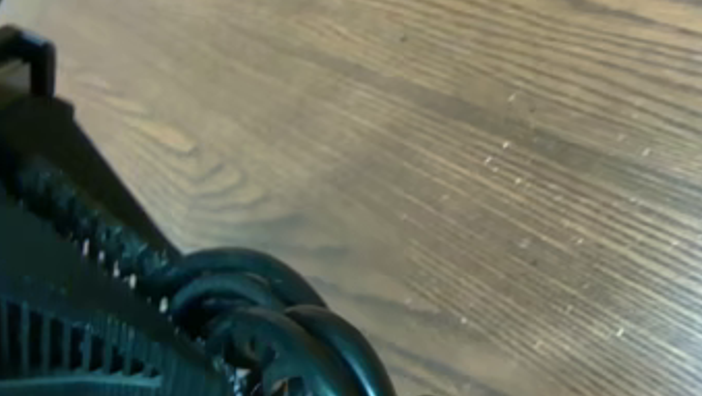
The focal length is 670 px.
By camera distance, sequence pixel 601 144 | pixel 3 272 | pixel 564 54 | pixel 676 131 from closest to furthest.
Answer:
pixel 3 272, pixel 676 131, pixel 601 144, pixel 564 54

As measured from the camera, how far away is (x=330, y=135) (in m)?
0.385

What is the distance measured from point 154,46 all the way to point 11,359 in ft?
1.518

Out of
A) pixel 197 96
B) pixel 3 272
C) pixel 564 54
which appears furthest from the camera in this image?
pixel 197 96

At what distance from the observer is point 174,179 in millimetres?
489

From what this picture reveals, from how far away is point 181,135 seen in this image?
50.3 centimetres

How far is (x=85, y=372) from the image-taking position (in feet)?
0.515

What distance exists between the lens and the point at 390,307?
31.8 centimetres

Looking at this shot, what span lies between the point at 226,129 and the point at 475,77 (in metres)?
0.202

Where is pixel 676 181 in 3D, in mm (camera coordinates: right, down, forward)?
(121, -6, 241)

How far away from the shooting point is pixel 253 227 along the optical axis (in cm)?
40.8

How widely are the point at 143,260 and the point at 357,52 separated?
260 millimetres

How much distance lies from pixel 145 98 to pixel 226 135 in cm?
13.6

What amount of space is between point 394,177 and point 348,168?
0.115 ft

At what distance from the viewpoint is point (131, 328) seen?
5.71 inches

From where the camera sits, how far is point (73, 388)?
0.157 metres

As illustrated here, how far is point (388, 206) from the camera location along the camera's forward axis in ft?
1.107

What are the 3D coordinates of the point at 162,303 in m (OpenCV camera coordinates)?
(-0.043, 0.024, 0.158)

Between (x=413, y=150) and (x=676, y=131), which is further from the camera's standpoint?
(x=413, y=150)

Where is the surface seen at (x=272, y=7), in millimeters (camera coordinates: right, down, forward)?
(-54, -134, 473)

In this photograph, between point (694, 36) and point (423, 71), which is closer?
point (694, 36)

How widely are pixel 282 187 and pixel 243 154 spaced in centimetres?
5.4

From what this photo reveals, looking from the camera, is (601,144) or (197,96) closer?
(601,144)
